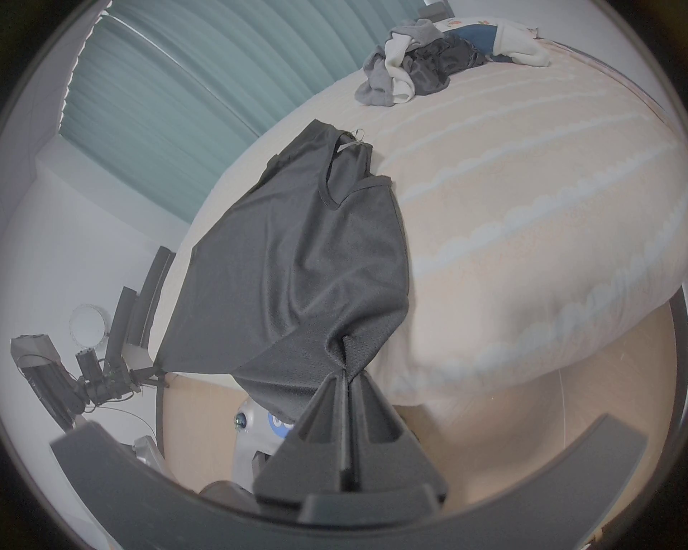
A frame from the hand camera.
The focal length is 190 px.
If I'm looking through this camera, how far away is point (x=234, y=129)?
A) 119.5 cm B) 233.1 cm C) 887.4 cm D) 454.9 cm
A
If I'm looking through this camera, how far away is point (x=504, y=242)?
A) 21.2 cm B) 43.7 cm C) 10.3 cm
C
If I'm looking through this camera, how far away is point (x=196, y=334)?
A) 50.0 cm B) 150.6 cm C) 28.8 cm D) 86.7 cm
C
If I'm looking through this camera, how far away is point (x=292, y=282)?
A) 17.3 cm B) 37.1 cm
A
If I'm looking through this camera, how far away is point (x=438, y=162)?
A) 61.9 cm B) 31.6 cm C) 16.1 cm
C
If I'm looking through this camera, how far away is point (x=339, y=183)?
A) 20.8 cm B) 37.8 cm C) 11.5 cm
A
